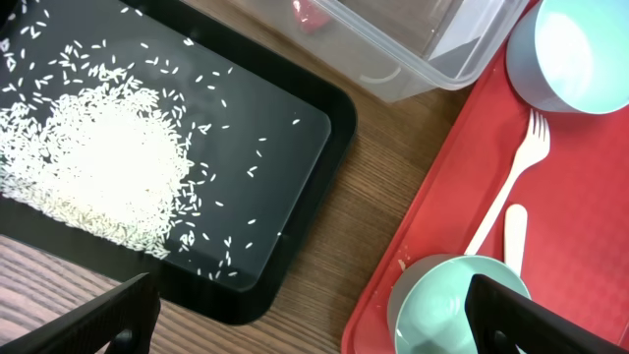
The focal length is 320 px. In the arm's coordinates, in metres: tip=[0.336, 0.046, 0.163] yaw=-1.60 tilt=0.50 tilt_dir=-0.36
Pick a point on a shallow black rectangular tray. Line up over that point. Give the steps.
Shallow black rectangular tray: at (234, 303)
Where the gripper would land: (277, 220)
Error right in the image ≈ -0.034 m
Error up in the image ≈ -0.063 m
Image right, in the arm's axes = (cos(yaw), sin(yaw)) = (cos(-1.60), sin(-1.60)) = (-0.029, -1.000)
Image up, in the arm's axes = (-sin(yaw), cos(yaw)) = (1.000, -0.029)
Move = error right * image right + error up * image up = -0.034 * (-0.029, -1.000) + (-0.063) * (1.000, -0.029) = (-0.062, 0.036) m
Goal = tip + move = (0.336, 0.046) + (-0.062, 0.036) = (0.274, 0.082) m
Length of the move = sqrt((-0.062)^2 + 0.036^2) = 0.072 m
Lined up to begin with (within 0.02 m)? 0.072 >= 0.02, so no
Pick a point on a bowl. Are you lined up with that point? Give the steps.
Bowl: at (428, 324)
Where the gripper would land: (277, 220)
Error right in the image ≈ 0.137 m
Error up in the image ≈ -0.096 m
Image right, in the arm's axes = (cos(yaw), sin(yaw)) = (cos(-1.60), sin(-1.60)) = (-0.029, -1.000)
Image up, in the arm's axes = (-sin(yaw), cos(yaw)) = (1.000, -0.029)
Move = error right * image right + error up * image up = 0.137 * (-0.029, -1.000) + (-0.096) * (1.000, -0.029) = (-0.100, -0.134) m
Goal = tip + move = (0.336, 0.046) + (-0.100, -0.134) = (0.236, -0.088) m
Length of the move = sqrt((-0.100)^2 + (-0.134)^2) = 0.167 m
Lined up (within 0.02 m)? 0.167 >= 0.02, so no
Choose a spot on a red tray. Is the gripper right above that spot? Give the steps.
Red tray: at (571, 191)
Where the gripper would land: (277, 220)
Error right in the image ≈ 0.291 m
Error up in the image ≈ 0.026 m
Image right, in the arm's axes = (cos(yaw), sin(yaw)) = (cos(-1.60), sin(-1.60)) = (-0.029, -1.000)
Image up, in the arm's axes = (-sin(yaw), cos(yaw)) = (1.000, -0.029)
Move = error right * image right + error up * image up = 0.291 * (-0.029, -1.000) + 0.026 * (1.000, -0.029) = (0.018, -0.292) m
Goal = tip + move = (0.336, 0.046) + (0.018, -0.292) = (0.354, -0.246) m
Length of the move = sqrt(0.018^2 + (-0.292)^2) = 0.293 m
Lined up (within 0.02 m)? 0.293 >= 0.02, so no
